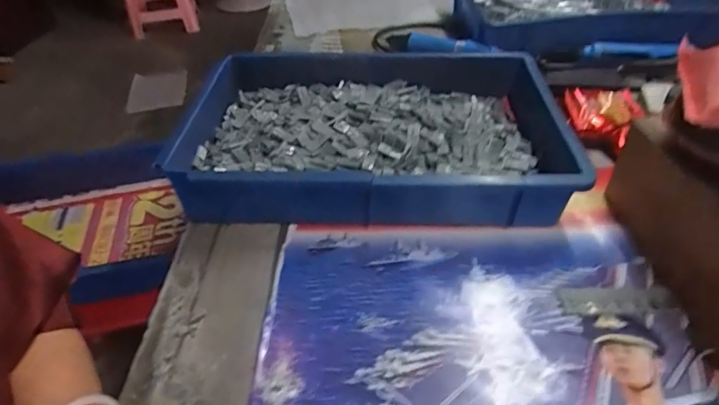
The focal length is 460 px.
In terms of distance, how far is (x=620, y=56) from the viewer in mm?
715

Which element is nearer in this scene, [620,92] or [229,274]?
[229,274]

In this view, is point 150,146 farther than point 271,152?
Yes

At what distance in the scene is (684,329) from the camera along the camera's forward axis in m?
0.393

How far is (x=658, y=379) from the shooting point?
14.13 inches

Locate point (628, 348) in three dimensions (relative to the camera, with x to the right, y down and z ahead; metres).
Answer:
(0.223, 0.121, 0.381)

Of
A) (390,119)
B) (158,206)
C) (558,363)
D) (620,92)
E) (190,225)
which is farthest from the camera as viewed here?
(158,206)

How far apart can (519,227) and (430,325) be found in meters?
0.162

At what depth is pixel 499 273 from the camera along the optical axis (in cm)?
44.4

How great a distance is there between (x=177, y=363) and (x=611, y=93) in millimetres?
601

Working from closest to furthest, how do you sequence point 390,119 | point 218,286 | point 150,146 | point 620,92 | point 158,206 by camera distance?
point 218,286, point 390,119, point 620,92, point 158,206, point 150,146

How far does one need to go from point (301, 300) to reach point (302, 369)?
66 mm

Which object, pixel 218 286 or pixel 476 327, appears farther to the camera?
pixel 218 286

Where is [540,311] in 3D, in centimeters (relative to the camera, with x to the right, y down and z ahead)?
(16.2, 9.7, 41.2)

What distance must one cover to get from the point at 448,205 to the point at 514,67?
26.1 cm

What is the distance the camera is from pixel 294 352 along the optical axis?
1.252ft

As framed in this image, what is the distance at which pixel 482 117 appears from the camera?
575 mm

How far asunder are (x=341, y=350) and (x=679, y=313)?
29.3 cm

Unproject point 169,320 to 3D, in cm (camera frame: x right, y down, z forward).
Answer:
(-16.9, 10.5, 41.0)

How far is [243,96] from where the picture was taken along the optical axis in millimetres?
642

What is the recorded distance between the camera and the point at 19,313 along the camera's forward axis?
0.290 m

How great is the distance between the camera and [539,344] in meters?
0.389

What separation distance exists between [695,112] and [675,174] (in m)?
0.114
